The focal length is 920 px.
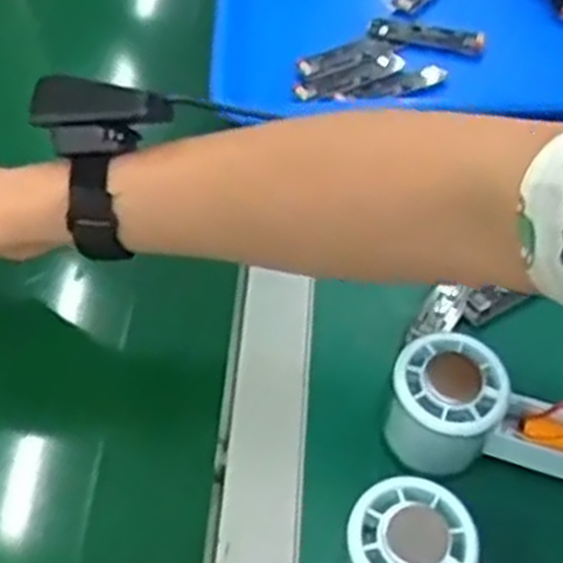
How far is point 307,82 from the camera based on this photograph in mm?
676

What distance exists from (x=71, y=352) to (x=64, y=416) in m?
0.05

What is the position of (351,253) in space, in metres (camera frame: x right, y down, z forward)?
(0.034, -0.014, 0.449)

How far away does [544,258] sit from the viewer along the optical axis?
37.6 cm

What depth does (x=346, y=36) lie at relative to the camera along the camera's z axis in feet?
2.90

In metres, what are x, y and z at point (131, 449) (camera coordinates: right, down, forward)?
(-0.108, 0.119, 0.672)

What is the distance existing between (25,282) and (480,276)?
0.31 m

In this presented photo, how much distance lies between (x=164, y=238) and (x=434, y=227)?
136mm

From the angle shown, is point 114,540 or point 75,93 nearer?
point 75,93

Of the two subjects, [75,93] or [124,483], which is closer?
[75,93]

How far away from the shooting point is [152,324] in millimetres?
637

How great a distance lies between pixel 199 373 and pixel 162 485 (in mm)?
94

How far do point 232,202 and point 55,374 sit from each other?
10.39 inches

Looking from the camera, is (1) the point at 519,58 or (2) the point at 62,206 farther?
(1) the point at 519,58

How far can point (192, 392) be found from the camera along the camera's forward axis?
0.66 metres

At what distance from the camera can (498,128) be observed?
40.9 cm

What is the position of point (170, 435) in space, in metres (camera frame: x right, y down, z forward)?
(-0.079, 0.109, 0.669)

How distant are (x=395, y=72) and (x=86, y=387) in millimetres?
321

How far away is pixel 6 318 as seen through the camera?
24.39 inches

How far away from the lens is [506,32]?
712 mm

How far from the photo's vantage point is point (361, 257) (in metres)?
0.45
